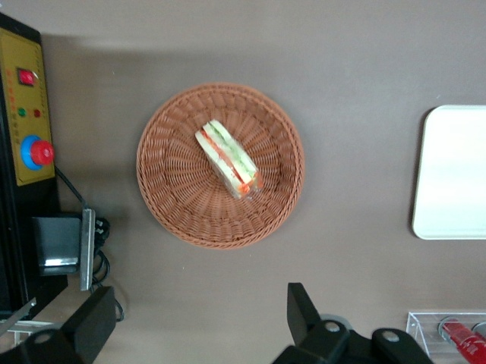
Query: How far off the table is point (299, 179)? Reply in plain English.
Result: It's 5.6 cm up.
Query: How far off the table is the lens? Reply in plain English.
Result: It's 56.5 cm up.
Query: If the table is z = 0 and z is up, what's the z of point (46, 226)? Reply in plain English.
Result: Its height is 7.6 cm.
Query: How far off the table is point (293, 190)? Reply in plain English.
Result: It's 5.5 cm up.
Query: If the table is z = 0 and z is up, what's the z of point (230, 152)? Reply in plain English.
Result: It's 9.3 cm up.
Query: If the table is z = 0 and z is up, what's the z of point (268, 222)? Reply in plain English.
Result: Its height is 4.6 cm.
